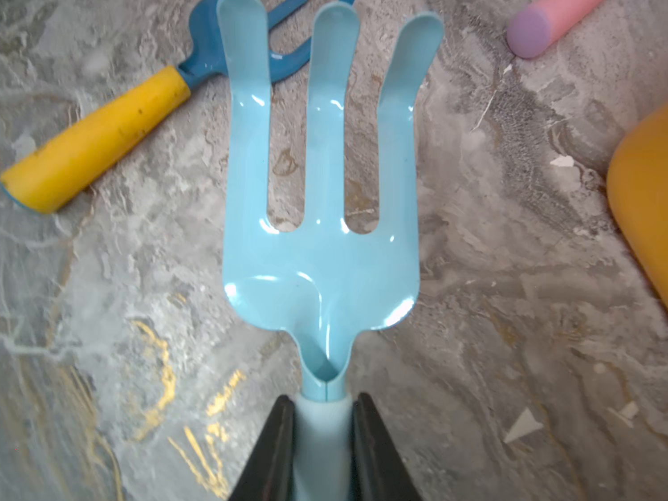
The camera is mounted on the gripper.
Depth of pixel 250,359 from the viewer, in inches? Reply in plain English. The depth is 5.8 inches.
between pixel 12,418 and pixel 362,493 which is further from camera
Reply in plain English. It would be pixel 12,418.
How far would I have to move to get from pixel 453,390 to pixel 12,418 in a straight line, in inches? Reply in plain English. ~8.4 inches
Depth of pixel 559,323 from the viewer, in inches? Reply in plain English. Roughly 6.0 inches.
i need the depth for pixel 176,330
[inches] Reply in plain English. 5.9 inches.
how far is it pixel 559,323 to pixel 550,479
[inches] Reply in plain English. About 2.6 inches, straight-line.
